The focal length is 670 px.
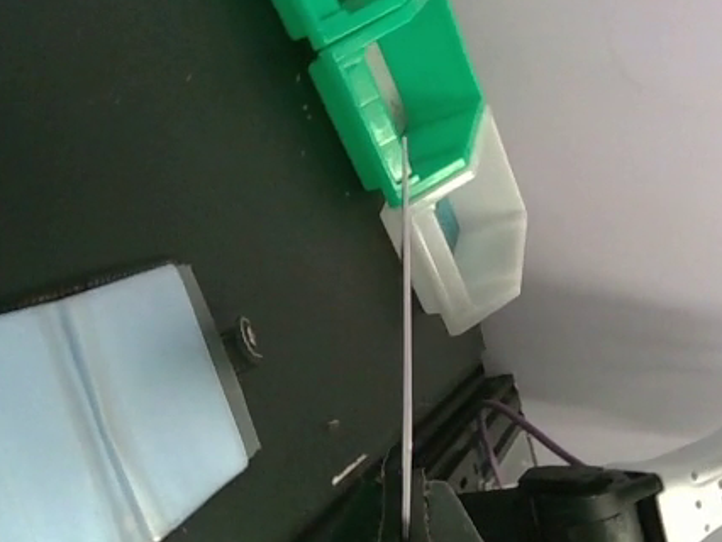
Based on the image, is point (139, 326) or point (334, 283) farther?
point (334, 283)

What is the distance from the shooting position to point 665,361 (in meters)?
0.682

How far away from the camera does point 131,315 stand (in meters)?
0.260

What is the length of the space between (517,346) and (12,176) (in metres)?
0.595

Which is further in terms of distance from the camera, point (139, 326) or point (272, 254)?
point (272, 254)

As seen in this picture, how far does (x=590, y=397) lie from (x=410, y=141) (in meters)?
0.361

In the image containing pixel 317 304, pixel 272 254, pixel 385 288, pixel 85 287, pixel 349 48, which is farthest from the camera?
pixel 385 288

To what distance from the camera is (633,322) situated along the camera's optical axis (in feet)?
2.262

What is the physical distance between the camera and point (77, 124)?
0.273 m

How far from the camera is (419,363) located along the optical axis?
0.521 meters

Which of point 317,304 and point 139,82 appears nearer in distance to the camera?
point 139,82

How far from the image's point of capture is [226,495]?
0.294 m

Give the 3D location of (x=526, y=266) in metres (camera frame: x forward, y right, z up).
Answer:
(0.727, 0.183, 0.004)

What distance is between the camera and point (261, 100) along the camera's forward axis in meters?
0.405

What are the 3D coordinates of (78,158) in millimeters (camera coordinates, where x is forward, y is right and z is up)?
(269, -111, 44)

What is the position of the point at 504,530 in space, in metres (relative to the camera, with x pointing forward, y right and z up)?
(0.415, 0.091, -0.166)

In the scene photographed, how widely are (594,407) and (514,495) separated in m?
0.333

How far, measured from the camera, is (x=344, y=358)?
1.364ft

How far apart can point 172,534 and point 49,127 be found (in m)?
0.164

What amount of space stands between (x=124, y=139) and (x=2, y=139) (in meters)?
0.060

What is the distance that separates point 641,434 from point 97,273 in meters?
0.623

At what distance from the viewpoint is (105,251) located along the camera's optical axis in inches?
10.59

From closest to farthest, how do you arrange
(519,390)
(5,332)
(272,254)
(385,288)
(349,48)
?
(5,332), (272,254), (349,48), (385,288), (519,390)
